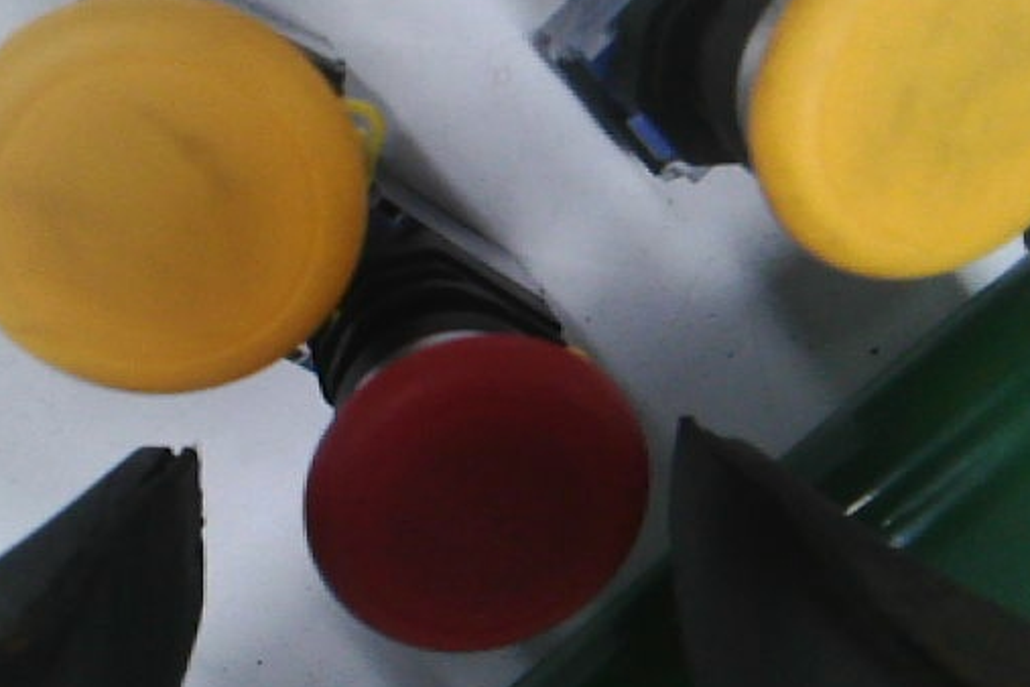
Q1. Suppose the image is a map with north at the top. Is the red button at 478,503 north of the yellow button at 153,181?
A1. No.

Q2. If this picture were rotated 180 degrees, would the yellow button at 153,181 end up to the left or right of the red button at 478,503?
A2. Right.

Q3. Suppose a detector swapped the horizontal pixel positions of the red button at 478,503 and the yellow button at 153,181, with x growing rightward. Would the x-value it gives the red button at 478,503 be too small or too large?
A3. Too small.

